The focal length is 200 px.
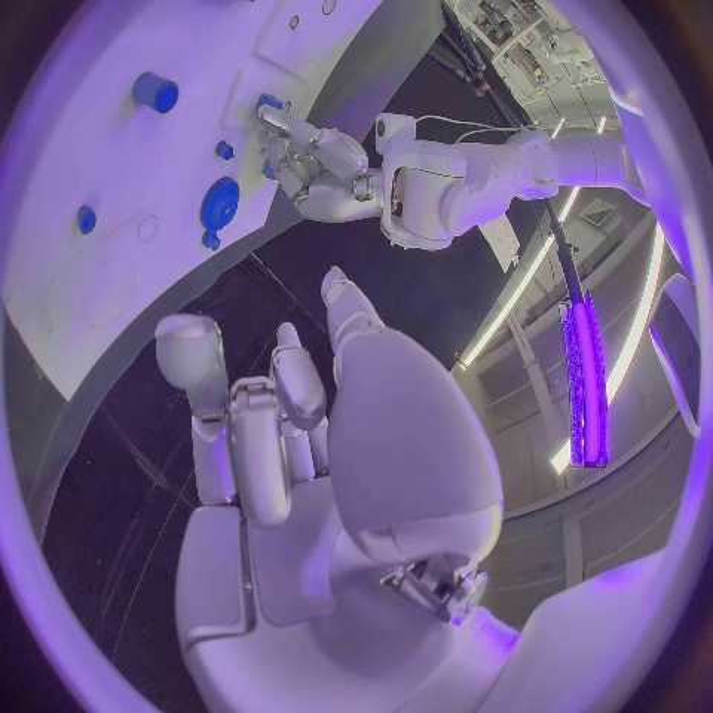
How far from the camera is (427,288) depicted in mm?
1005

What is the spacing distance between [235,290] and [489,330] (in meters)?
2.47

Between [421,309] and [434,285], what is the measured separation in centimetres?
12.8

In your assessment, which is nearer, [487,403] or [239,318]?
[239,318]

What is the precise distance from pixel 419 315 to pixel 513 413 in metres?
2.29

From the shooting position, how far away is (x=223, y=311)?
739 millimetres

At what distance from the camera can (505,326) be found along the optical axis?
2.23 meters

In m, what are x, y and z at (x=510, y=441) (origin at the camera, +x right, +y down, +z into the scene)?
(2.193, 0.941, 2.131)

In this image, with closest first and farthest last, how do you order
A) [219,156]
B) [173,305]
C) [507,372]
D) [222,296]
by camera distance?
1. [219,156]
2. [173,305]
3. [222,296]
4. [507,372]

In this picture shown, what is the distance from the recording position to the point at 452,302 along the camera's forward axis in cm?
102.4

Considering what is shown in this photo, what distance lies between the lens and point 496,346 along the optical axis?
7.739 feet

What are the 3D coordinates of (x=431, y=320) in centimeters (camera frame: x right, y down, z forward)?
(45.3, -16.0, 105.2)

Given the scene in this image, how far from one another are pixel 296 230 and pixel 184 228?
83.2 cm

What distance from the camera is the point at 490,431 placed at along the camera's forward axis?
230.4cm

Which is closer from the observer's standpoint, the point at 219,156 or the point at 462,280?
the point at 219,156

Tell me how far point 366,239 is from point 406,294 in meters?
0.31

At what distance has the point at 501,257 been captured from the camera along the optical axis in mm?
939

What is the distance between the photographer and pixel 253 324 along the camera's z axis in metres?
0.81

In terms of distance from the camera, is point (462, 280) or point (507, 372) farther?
point (507, 372)

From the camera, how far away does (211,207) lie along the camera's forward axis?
0.18 m

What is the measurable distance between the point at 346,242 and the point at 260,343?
56.2cm

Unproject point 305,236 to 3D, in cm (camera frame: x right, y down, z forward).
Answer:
(-22.1, -47.5, 91.5)

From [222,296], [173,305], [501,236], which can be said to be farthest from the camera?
[501,236]
